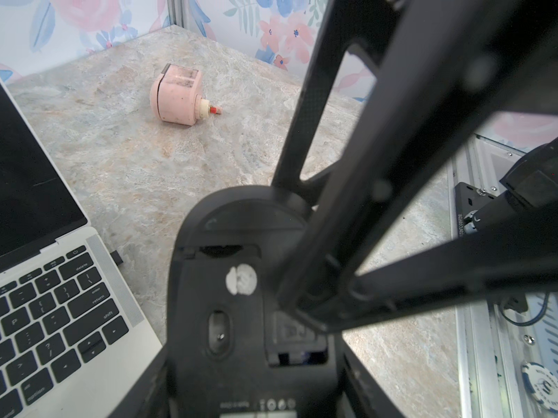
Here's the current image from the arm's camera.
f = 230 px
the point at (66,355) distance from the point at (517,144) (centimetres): 80.8
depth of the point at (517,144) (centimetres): 55.0
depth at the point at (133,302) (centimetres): 20.5
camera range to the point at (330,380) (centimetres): 7.0
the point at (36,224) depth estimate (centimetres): 20.2
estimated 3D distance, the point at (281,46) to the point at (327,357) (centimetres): 67.6
